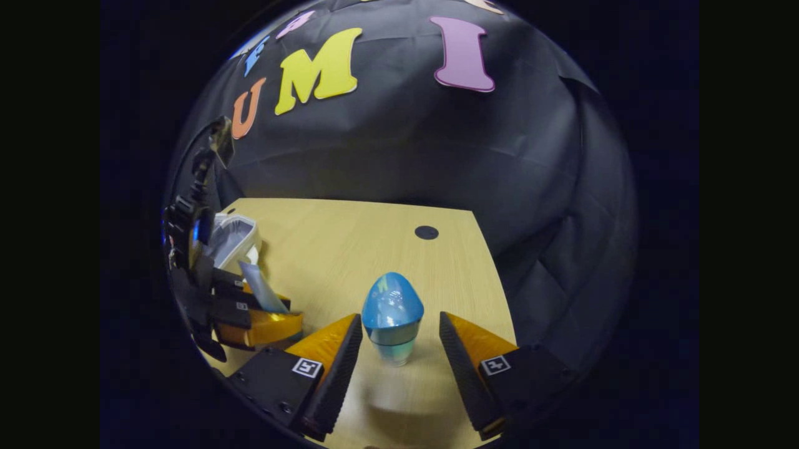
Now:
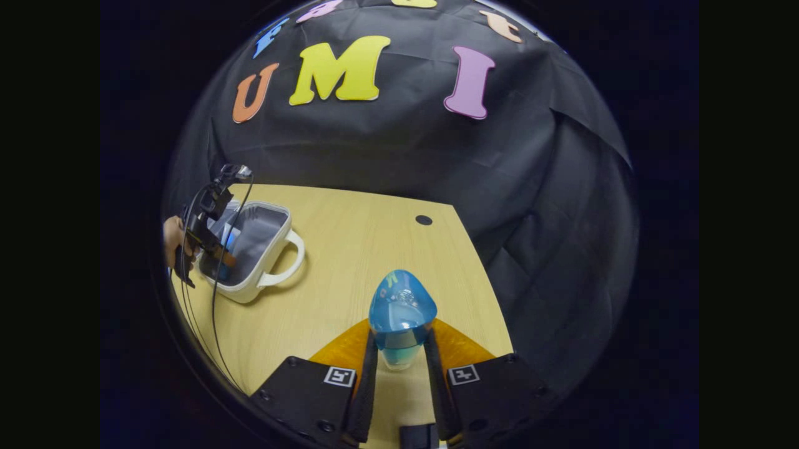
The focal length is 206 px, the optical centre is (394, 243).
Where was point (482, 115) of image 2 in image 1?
[489, 86]
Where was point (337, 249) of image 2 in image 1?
[299, 271]
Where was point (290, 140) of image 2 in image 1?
[279, 150]
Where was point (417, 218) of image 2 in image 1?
[417, 230]
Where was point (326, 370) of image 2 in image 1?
on the gripper
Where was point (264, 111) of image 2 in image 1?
[257, 125]
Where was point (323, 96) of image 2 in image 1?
[303, 99]
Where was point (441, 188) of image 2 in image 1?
[459, 189]
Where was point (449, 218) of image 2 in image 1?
[464, 227]
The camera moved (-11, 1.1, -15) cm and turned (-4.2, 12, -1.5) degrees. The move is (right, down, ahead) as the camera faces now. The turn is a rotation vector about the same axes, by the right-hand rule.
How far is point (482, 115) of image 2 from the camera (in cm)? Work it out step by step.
Match in image 1: (489, 86)
Lens distortion: too large to triangulate
Depth ≈ 48.8 cm
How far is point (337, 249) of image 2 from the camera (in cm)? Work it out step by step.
Match in image 1: (299, 271)
Lens distortion: too large to triangulate
Depth ≈ 44.6 cm
